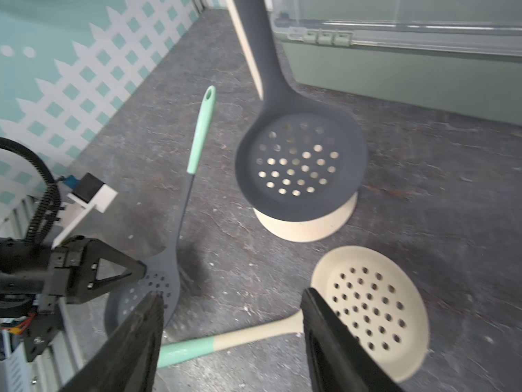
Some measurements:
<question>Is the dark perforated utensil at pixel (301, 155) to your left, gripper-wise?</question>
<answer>Nope.</answer>
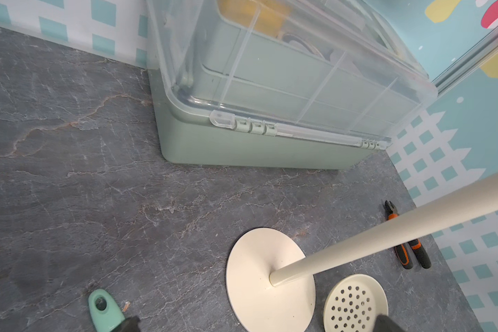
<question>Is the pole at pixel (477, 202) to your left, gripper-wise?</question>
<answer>Nope.</answer>
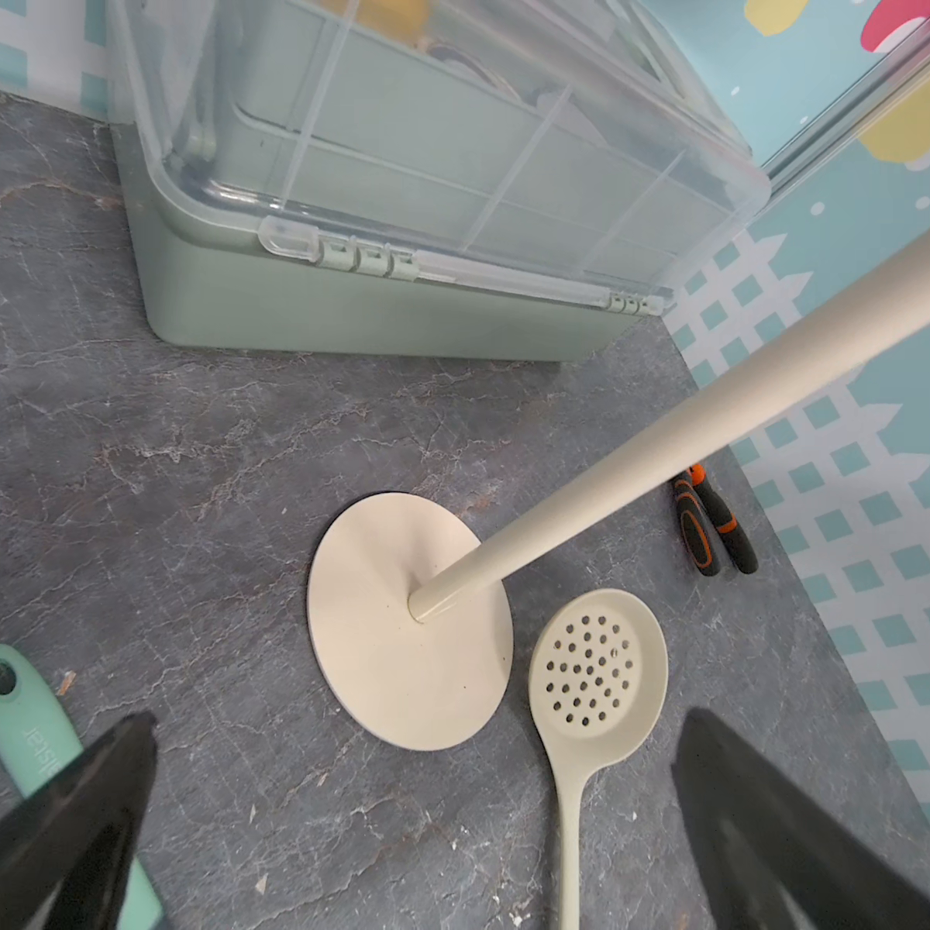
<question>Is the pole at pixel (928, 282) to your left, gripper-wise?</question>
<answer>Nope.</answer>
